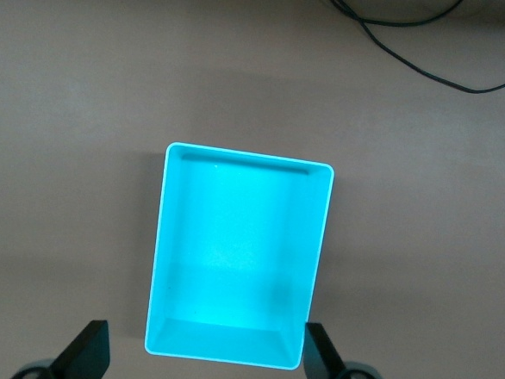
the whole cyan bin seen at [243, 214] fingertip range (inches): 16.4
